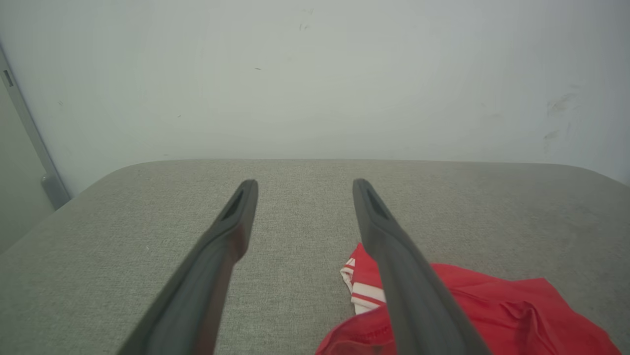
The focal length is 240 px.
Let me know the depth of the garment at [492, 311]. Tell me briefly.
The garment at [492, 311] is at a depth of 18.1 centimetres.
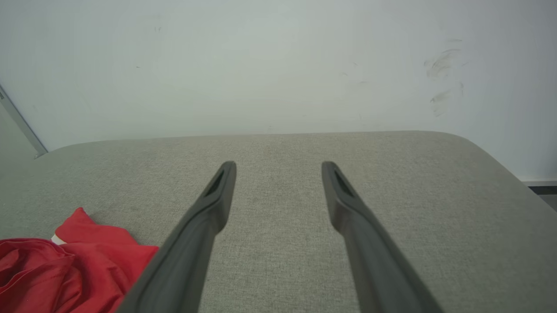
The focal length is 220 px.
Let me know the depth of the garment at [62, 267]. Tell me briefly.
The garment at [62, 267] is at a depth of 19.8 centimetres.
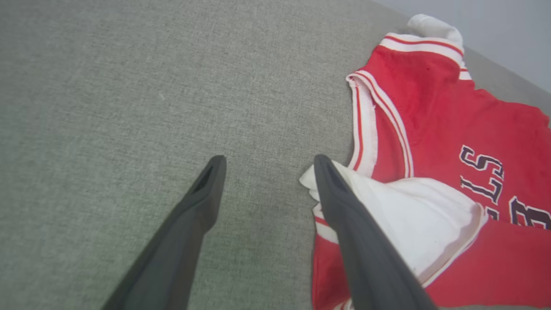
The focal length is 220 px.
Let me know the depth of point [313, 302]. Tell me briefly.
Point [313, 302] is at a depth of 15.6 centimetres.
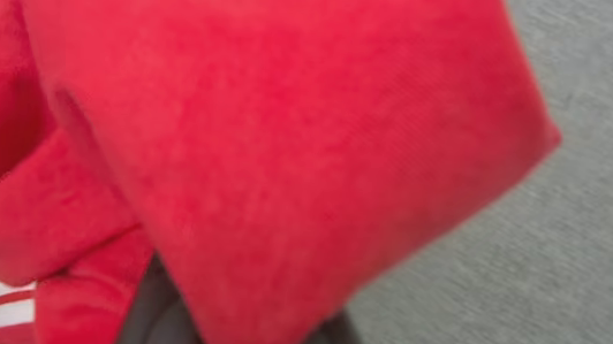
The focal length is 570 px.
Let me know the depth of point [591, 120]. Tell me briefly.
Point [591, 120] is at a depth of 24.6 centimetres.
